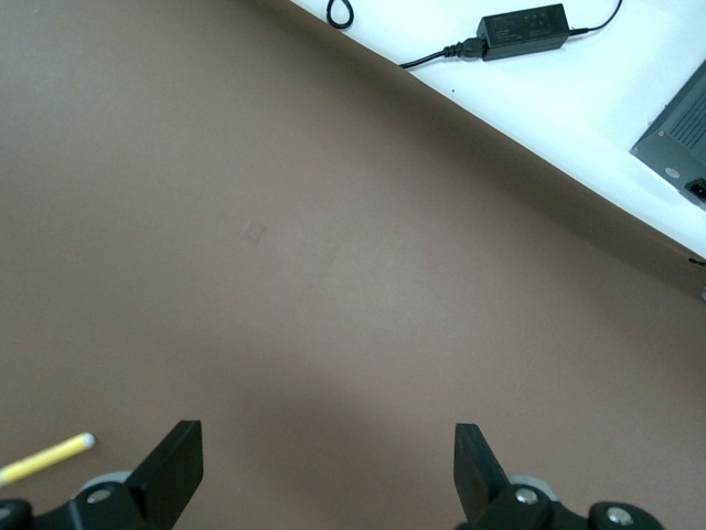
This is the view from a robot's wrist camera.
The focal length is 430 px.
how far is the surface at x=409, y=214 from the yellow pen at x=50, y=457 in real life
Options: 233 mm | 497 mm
497 mm
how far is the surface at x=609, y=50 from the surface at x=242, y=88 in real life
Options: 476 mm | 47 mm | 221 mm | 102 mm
476 mm
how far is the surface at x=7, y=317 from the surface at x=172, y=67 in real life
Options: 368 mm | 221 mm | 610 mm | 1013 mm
368 mm
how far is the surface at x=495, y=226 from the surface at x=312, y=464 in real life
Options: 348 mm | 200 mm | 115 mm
348 mm
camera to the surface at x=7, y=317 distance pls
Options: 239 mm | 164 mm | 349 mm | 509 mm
509 mm
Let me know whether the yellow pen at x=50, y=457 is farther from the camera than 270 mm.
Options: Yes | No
Yes
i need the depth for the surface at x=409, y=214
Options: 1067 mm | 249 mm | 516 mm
516 mm
